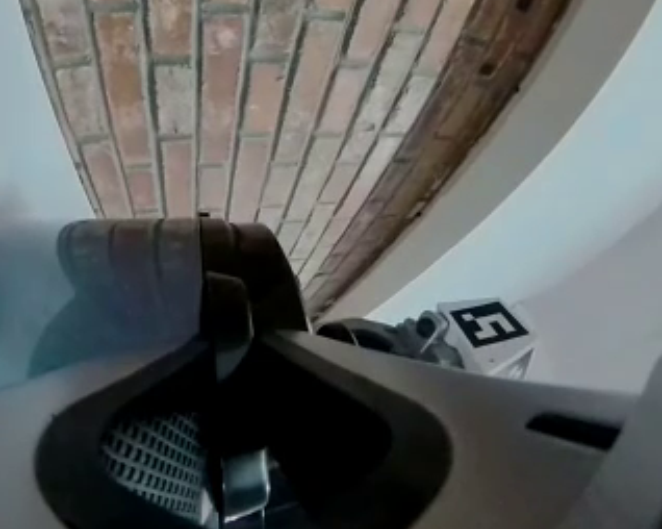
Guess how far the point at (x=11, y=111) is from the lens. 0.165 meters
Which is closer to the camera if you compare the point at (x=246, y=55) and the point at (x=359, y=244)? The point at (x=246, y=55)
Which is closer: the point at (x=311, y=223), the point at (x=5, y=63)? The point at (x=5, y=63)
What's the distance from my viewpoint to the point at (x=431, y=184)? 0.677 meters
Range to the point at (x=454, y=167)? 0.637 meters
Could you work out the distance between the point at (x=359, y=244) and the point at (x=431, y=184)? 0.249 meters
